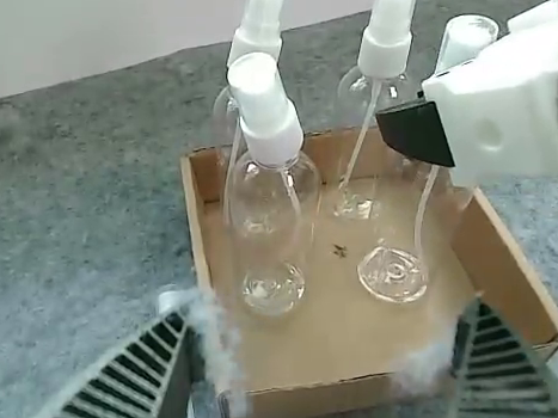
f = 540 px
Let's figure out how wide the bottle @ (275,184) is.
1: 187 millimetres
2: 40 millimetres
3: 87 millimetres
2
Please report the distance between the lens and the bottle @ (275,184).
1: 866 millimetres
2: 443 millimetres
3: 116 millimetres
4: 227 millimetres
4
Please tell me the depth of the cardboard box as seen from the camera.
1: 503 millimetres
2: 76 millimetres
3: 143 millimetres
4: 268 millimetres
4
